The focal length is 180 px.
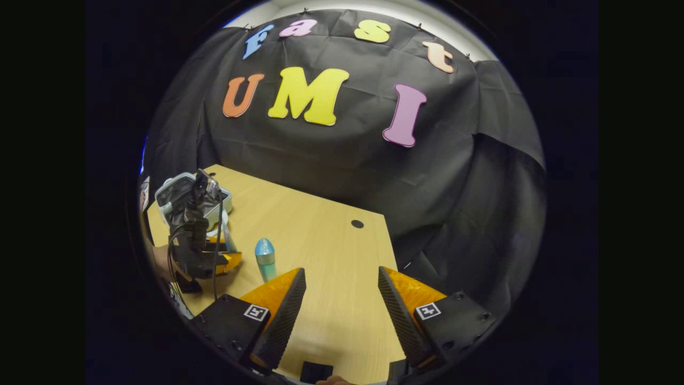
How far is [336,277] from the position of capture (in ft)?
1.390

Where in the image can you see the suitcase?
(181, 195)

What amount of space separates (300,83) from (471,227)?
1216mm

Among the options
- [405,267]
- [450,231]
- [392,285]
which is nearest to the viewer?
[392,285]

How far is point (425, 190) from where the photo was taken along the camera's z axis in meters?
0.827

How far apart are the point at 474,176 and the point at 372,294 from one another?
881mm

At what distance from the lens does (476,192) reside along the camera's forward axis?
72.0cm

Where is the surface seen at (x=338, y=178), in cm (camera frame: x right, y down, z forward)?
(-2.1, -9.3, 81.1)

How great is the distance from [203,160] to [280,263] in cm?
118.1

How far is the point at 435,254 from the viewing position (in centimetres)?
90.8

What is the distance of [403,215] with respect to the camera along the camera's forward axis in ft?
2.937

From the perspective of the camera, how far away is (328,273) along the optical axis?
0.433 m

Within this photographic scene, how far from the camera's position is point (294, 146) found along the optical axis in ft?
2.448

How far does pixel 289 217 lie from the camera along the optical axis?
63.8 centimetres

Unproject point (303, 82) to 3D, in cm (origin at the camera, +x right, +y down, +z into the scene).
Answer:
(-18.4, -60.9, 60.9)

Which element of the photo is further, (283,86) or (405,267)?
(405,267)

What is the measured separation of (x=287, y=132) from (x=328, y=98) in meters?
0.264

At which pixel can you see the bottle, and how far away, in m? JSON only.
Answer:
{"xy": [264, 259], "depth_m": 0.263}

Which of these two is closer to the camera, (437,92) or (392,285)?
(392,285)
